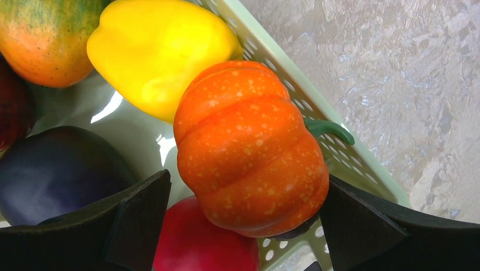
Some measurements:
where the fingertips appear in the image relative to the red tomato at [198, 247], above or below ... Above
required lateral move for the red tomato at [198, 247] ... Left
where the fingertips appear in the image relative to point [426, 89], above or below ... Below
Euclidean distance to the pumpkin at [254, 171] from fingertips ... 2 inches
